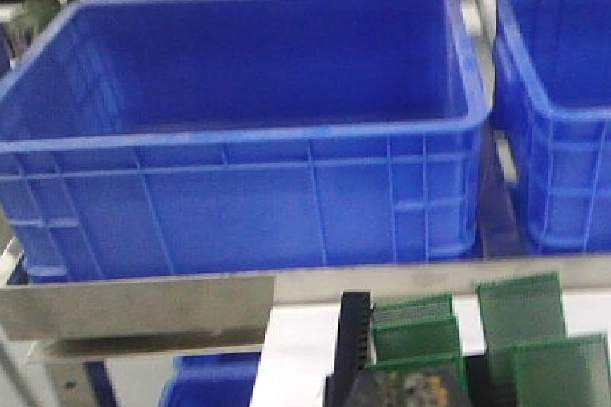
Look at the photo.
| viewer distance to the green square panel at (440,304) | 514 millimeters |
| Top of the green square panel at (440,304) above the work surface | 89 millimeters |
